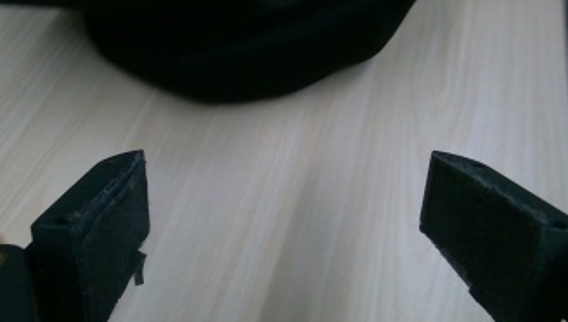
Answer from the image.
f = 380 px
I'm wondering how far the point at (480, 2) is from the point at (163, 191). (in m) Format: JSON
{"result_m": 0.235}
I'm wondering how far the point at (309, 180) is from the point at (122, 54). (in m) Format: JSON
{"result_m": 0.135}
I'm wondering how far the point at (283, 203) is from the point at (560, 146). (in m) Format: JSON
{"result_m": 0.150}
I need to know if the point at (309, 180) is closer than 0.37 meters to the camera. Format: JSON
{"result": true}
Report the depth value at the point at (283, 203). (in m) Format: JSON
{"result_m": 0.190}
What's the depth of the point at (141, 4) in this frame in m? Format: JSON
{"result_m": 0.182}
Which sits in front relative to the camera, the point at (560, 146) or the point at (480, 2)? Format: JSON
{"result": "point at (560, 146)"}
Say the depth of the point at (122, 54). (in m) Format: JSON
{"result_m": 0.218}
